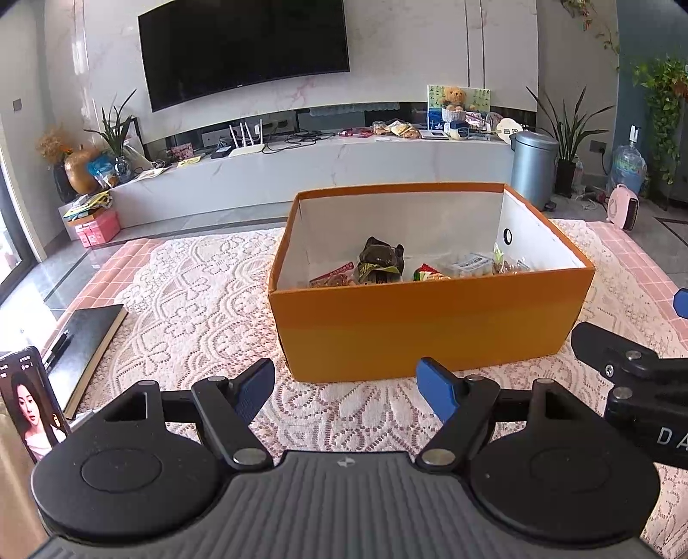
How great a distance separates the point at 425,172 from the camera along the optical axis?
63.38 inches

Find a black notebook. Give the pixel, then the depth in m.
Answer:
(86,340), 0.352 m

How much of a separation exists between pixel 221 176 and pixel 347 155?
0.704 meters

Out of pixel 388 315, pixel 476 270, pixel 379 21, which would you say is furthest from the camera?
pixel 379 21

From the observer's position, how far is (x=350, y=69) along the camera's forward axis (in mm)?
1478

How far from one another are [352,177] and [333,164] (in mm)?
125

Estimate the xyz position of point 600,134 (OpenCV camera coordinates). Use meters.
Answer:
(1.863, -1.123, 1.586)

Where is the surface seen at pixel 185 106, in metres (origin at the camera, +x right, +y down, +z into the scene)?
(-0.979, -1.109, 1.557)

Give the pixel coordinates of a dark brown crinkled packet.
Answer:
(381, 262)

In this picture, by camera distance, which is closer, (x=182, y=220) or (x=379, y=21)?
(x=379, y=21)

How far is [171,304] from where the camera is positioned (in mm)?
427

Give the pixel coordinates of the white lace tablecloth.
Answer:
(194, 301)

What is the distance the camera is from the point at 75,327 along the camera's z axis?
1.236ft

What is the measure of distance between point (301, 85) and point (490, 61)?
1.125 meters

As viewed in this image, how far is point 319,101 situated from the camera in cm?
160.6

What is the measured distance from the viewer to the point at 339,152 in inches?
61.31

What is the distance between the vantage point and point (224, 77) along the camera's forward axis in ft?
4.584

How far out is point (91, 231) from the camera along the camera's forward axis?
1.566m

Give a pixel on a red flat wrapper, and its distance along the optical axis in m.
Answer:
(333, 275), 0.413 m

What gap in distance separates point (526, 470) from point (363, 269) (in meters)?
0.341

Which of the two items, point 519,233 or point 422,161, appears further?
point 422,161

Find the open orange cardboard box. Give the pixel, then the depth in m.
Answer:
(430, 327), 0.259 m
